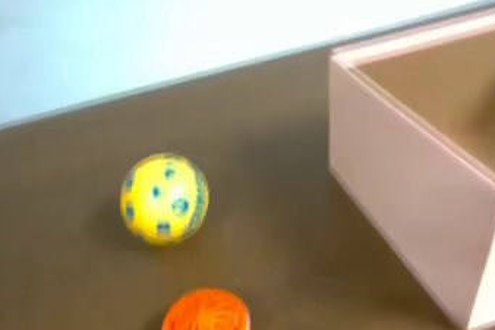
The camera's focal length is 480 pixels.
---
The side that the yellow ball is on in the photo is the left.
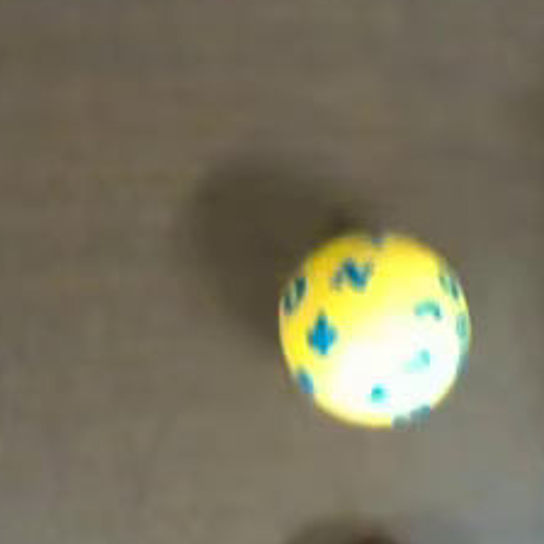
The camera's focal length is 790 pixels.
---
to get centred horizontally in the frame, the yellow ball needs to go left.
